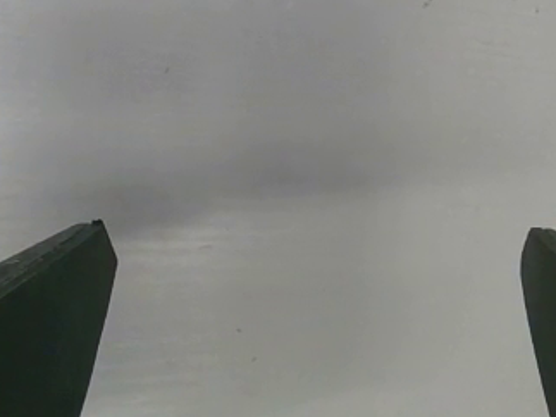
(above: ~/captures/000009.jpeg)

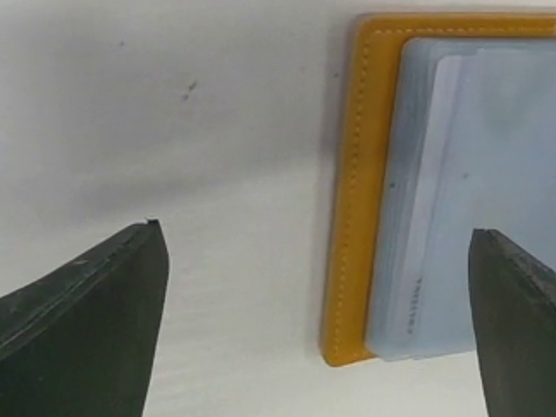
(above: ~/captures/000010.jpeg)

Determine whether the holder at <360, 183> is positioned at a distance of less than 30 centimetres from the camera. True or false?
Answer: True
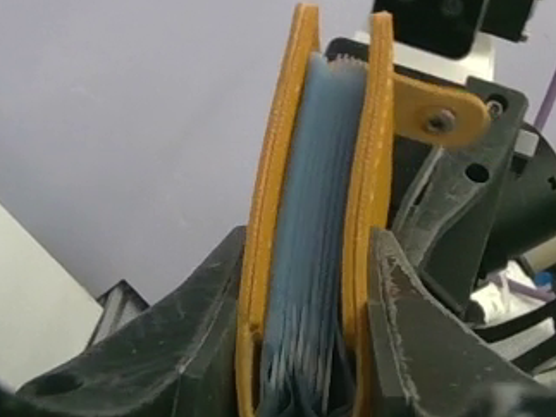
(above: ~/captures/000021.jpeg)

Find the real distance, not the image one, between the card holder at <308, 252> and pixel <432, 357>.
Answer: 4.5 centimetres
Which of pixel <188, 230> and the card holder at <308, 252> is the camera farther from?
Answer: Pixel <188, 230>
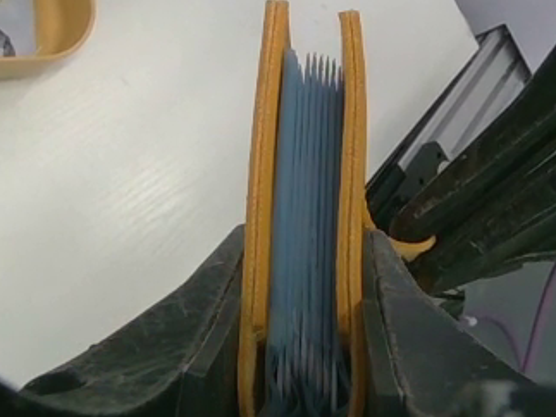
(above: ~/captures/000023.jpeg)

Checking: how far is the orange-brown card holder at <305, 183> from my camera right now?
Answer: 11.8 centimetres
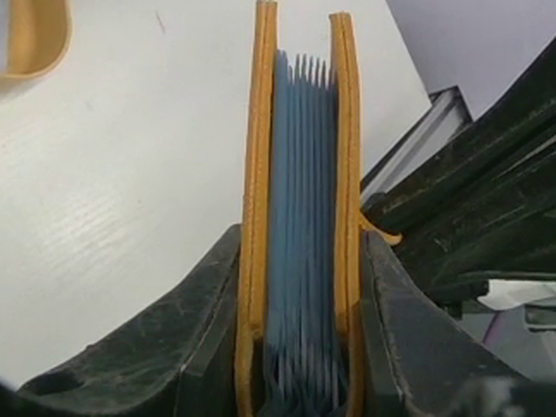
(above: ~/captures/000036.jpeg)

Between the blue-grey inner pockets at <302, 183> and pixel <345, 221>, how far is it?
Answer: 1.0 centimetres
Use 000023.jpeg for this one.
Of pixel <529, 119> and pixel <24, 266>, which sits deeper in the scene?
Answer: Pixel <24, 266>
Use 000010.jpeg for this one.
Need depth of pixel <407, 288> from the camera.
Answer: 20.5 centimetres
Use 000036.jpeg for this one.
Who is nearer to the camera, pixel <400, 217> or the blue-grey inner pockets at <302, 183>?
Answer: The blue-grey inner pockets at <302, 183>
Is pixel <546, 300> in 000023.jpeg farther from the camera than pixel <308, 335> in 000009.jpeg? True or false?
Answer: True
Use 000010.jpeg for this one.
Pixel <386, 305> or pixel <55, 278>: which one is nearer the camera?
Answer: Pixel <55, 278>
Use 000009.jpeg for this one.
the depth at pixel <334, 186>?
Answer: 22.9 centimetres
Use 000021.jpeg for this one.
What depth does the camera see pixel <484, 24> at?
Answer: 27.8 centimetres
